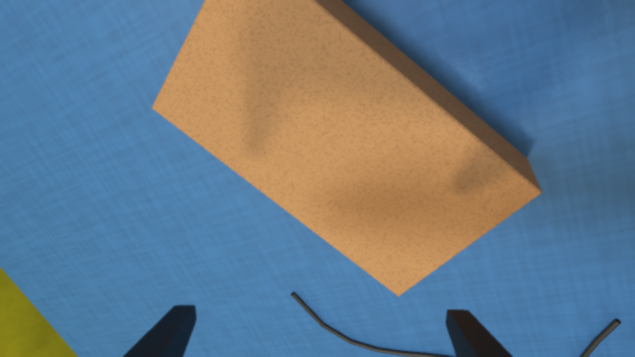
Prompt: which of the spot at (165,194) and the box at (343,133) does the camera see from farther away
Response: spot at (165,194)

Prompt: Compare the depth of the spot at (396,134) and the spot at (240,311). Which is farther?
Response: spot at (240,311)

Prompt: Looking at this photo, what's the depth of the spot at (592,110)? Measure in centimeters.
Response: 18.3

Prompt: Give an estimate of the distance between the box at (343,133) and the spot at (592,110). Measure in centimeters.
Response: 11.2

Prompt: What's the depth to the spot at (146,266)? Measure in centimeters.
Response: 31.0

Prompt: In this picture, how far from the camera is the spot at (237,343)? Measure in centimeters.
Response: 32.7

